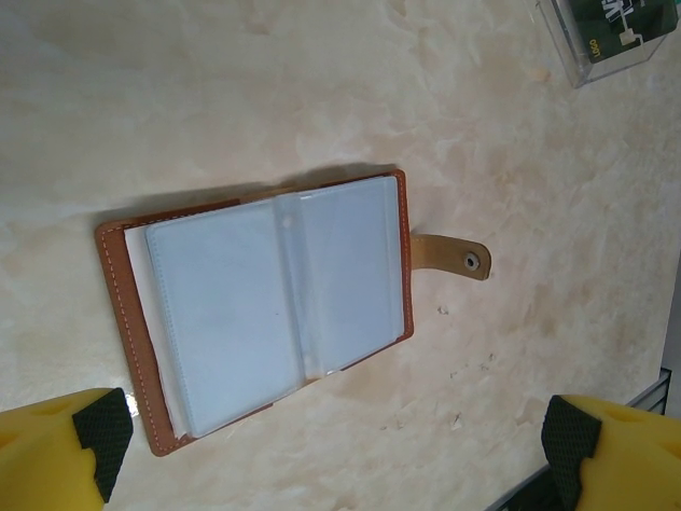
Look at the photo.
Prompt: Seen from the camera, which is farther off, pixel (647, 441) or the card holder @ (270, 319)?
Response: card holder @ (270, 319)

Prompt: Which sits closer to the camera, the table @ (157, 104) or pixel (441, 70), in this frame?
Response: table @ (157, 104)

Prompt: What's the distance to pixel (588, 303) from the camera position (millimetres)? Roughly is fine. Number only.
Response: 424

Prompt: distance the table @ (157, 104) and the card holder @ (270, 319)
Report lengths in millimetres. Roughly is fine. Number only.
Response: 102

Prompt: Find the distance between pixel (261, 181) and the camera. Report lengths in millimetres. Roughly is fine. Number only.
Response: 194

